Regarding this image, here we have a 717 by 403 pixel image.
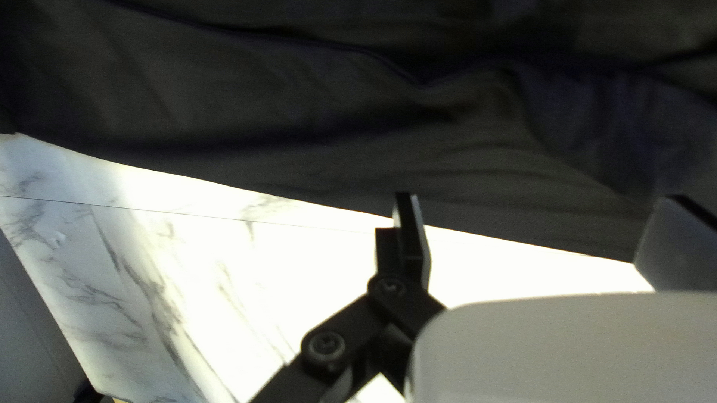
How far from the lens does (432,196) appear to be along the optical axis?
0.235 m

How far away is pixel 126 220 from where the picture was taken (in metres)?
0.358

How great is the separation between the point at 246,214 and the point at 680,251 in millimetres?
256

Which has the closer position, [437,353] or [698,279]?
[437,353]

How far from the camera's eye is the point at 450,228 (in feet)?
0.805

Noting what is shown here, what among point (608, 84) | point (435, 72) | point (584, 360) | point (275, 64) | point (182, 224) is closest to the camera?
point (584, 360)

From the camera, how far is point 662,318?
0.073 metres

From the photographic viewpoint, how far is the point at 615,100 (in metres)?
0.175

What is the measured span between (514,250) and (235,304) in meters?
0.243

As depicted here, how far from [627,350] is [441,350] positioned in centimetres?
3.0

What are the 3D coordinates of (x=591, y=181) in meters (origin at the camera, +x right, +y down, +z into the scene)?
(0.115, -0.015, 0.201)

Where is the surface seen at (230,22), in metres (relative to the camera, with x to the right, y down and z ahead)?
(-0.073, -0.106, 0.226)

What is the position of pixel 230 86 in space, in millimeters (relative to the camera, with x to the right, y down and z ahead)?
(-79, -77, 247)

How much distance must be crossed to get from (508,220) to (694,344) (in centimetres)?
16.2

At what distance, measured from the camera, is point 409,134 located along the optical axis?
0.719 ft

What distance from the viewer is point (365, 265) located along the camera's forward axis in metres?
0.285

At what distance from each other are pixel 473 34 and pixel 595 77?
0.056 metres

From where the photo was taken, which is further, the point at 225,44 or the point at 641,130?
the point at 225,44

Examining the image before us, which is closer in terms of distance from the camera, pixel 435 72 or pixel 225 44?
pixel 435 72

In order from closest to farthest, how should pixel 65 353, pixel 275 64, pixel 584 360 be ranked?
pixel 584 360 → pixel 275 64 → pixel 65 353

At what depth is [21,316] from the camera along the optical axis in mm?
488

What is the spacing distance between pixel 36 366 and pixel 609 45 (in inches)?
26.64

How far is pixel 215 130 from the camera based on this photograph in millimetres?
268
